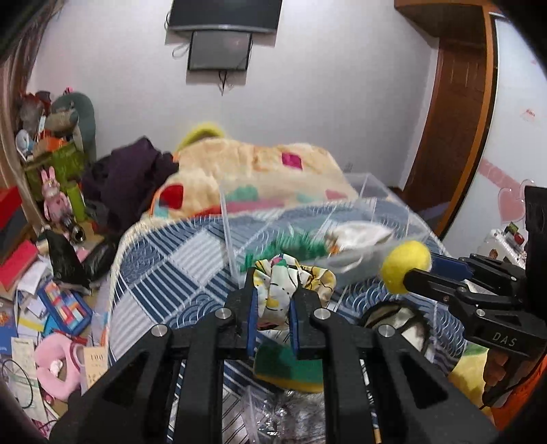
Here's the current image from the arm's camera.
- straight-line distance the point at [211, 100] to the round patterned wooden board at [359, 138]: not in frame
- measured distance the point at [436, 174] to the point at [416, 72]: 110 cm
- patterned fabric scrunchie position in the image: [291, 280]
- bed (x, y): [164, 266]
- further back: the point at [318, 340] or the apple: not in view
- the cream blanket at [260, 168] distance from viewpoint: 72 cm
